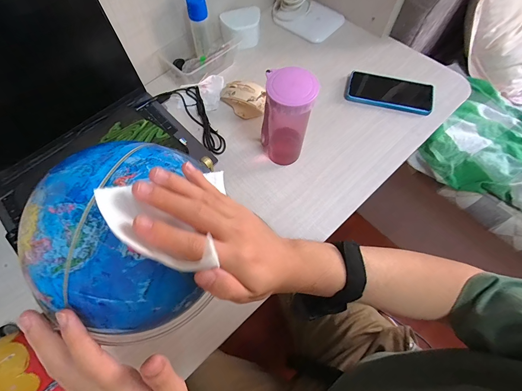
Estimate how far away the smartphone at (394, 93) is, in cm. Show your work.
Edges: (346, 84), (433, 101)
True span across the view ≈ 18.3 cm
Span in the image = √((433 - 346)² + (101 - 84)²) = 89 px
Focal length ≈ 280 px
Depth = focal length × true span / span in the image = 280 × 18.3 / 89 = 57.6 cm
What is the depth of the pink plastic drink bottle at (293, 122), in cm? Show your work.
Edges: (294, 66), (285, 165)
True span across the view ≈ 16.1 cm
Span in the image = √((294 - 285)² + (165 - 66)²) = 99 px
Depth = focal length × true span / span in the image = 280 × 16.1 / 99 = 45.5 cm
